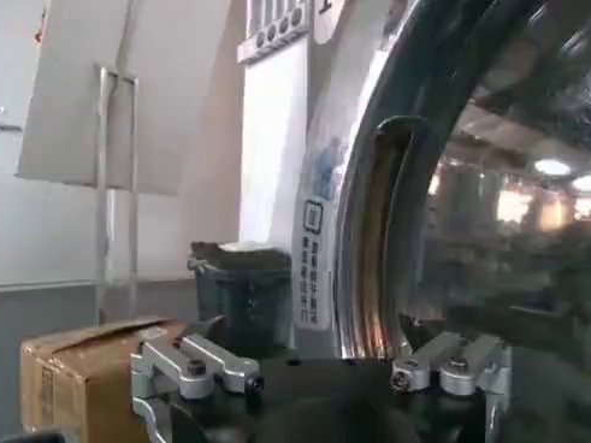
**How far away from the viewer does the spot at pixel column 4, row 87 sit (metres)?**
The depth is 2.242 metres.

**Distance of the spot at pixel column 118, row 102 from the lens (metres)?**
Depth: 1.218 metres.

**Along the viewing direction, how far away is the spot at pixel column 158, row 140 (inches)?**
Approximately 52.4 inches.

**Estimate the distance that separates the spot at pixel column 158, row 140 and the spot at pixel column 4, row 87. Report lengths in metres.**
That's roughly 1.569 metres.

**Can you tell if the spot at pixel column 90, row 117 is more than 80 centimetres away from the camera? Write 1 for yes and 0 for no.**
1

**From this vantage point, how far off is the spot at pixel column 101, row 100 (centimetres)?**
Estimated at 117.2 centimetres.

